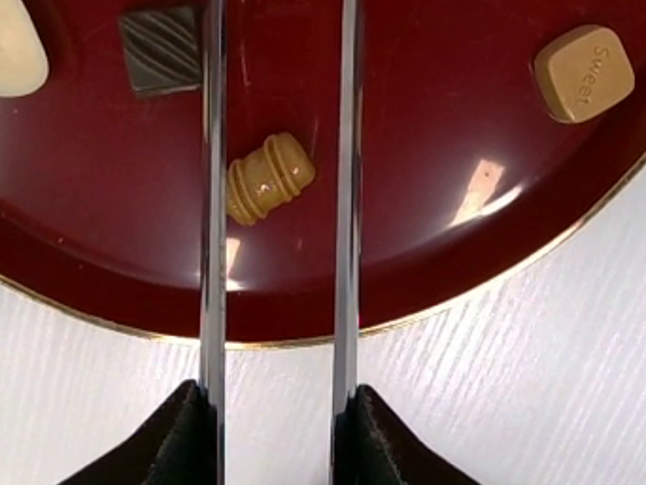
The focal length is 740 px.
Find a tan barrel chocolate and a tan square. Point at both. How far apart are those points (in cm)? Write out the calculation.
Tan barrel chocolate: at (269, 178), depth ≈ 23.2 cm
Tan square: at (582, 70), depth ≈ 22.7 cm
Difference across the image ≈ 10.2 cm
Depth difference = 23.2 − 22.7 = 0.5 cm
Total distance = √(difference across the image² + depth difference²) = √(10.2² + 0.5²) = 10.2 cm
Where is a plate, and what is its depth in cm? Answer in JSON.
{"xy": [67, 187], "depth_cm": 24.8}
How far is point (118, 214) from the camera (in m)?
0.251
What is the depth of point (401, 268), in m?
0.253
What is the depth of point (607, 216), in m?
0.256
